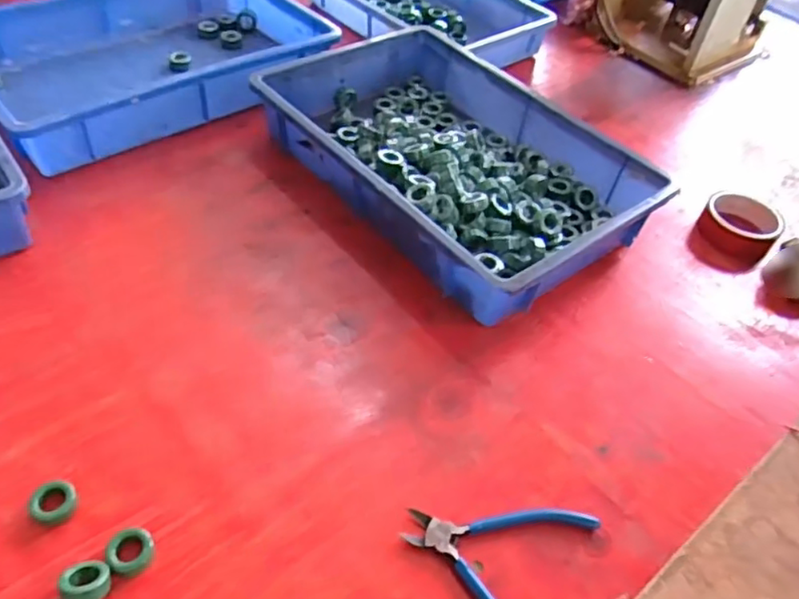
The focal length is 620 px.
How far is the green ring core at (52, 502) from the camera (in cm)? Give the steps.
Endpoints: (27, 503), (77, 503)
Physical size ≈ 3.6 cm
Apparent size = 77 − 27 = 50 px
Depth = focal length × physical size / apparent size = 620 × 3.6 / 50 = 44.6 cm
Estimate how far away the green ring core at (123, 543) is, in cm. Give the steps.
Endpoints: (104, 552), (154, 552)
Physical size ≈ 3.5 cm
Apparent size = 154 − 104 = 50 px
Depth = focal length × physical size / apparent size = 620 × 3.5 / 50 = 43.4 cm
